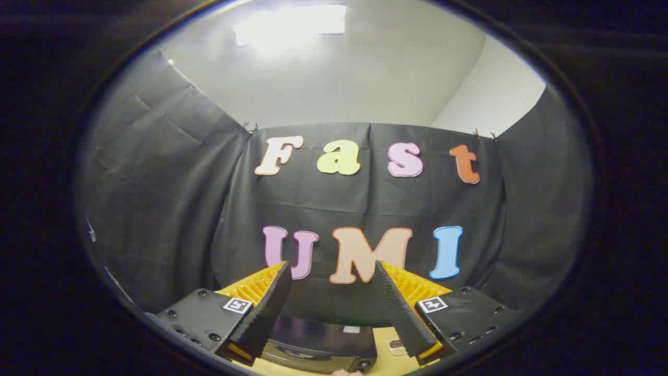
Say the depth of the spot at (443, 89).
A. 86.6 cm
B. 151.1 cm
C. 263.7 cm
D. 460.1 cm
B. 151.1 cm

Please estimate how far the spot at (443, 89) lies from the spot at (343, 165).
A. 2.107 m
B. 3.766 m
A. 2.107 m

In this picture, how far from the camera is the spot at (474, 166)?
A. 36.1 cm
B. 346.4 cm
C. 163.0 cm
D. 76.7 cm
D. 76.7 cm

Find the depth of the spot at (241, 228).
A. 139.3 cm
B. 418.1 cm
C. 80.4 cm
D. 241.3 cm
C. 80.4 cm

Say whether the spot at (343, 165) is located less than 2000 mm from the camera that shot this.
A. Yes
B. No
A. Yes

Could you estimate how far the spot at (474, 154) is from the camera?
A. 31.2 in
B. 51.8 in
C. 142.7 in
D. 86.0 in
A. 31.2 in

